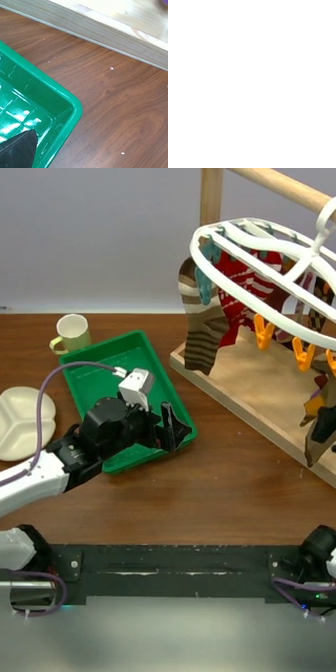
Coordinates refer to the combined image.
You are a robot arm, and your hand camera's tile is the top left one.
* **the point at x=160, y=107 depth (from camera):** 39.3 centimetres
* **real distance the point at x=64, y=36 to the point at x=55, y=31:** 1.5 centimetres
* **the table near x=102, y=152 → the point at x=160, y=107 length:** 14.2 centimetres
* **nearest pick (the table near x=102, y=152, the point at x=64, y=36):** the table near x=102, y=152
* **distance from camera to the point at x=51, y=117:** 31.1 centimetres
* **the point at x=55, y=31 vs the point at x=33, y=112 farther:** the point at x=55, y=31
